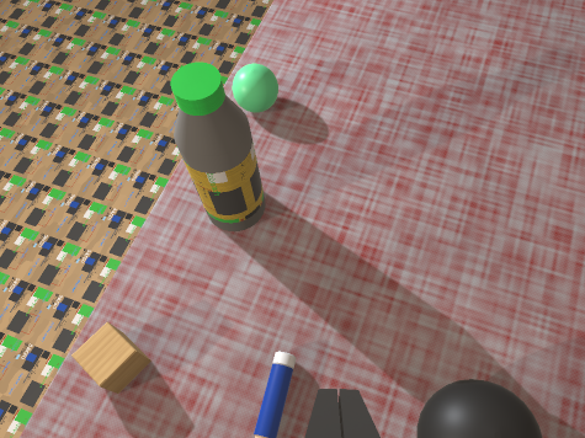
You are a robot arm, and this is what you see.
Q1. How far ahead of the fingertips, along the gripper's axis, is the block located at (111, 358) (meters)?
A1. about 0.123 meters

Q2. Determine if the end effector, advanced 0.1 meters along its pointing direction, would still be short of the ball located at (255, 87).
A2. yes

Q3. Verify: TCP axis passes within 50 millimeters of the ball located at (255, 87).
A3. no

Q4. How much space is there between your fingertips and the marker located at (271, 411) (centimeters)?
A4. about 15.3 centimeters

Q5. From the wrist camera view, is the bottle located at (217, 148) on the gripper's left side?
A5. yes

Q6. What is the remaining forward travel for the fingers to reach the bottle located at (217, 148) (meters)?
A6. about 0.158 meters

